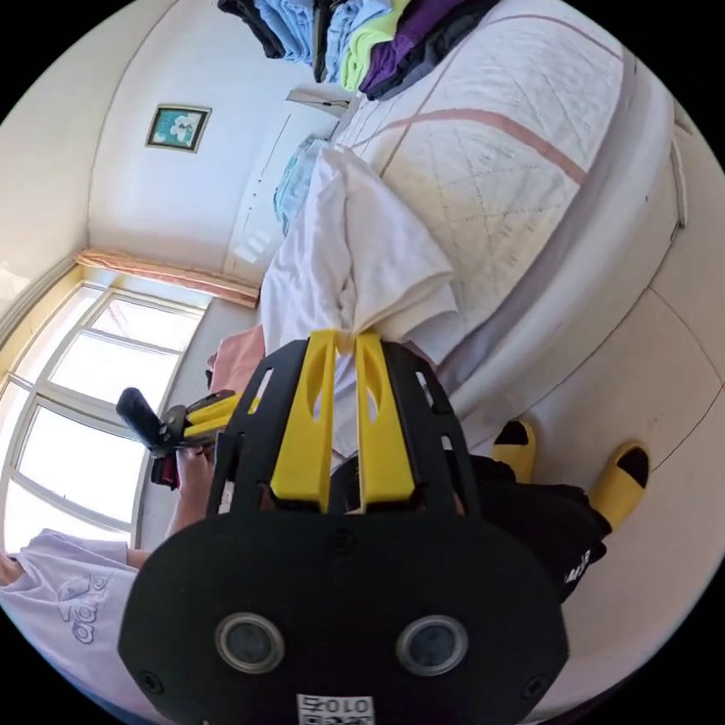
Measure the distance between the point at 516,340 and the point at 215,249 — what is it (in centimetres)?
251.3

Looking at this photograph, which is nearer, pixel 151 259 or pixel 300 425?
pixel 300 425

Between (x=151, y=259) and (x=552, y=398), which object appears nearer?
(x=552, y=398)

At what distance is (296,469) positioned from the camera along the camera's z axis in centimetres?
6.3

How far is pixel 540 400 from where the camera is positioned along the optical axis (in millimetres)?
508

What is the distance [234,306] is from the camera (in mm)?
1999

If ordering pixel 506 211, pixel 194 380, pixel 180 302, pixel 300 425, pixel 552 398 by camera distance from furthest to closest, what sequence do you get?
1. pixel 180 302
2. pixel 194 380
3. pixel 552 398
4. pixel 506 211
5. pixel 300 425

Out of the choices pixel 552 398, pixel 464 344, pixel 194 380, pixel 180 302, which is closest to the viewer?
pixel 464 344

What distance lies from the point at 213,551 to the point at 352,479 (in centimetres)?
21.5

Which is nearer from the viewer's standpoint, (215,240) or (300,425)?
(300,425)

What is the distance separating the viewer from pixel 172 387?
4.337 feet

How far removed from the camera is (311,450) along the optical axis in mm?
69

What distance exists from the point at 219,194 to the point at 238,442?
7.798ft

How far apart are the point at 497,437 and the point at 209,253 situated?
257.5 cm

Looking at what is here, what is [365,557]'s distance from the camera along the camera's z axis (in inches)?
1.64

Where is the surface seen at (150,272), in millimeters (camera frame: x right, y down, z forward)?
(-1921, -835, 1533)

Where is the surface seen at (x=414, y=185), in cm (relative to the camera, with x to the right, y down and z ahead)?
(4.2, -13.5, 15.1)

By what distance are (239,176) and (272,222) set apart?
516 millimetres

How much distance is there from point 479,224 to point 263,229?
2.269 metres

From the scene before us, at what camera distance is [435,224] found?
0.472ft

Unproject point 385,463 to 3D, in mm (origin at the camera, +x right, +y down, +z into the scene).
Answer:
(7, 30, 67)

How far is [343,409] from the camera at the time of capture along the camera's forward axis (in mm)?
255

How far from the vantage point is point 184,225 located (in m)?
1.589
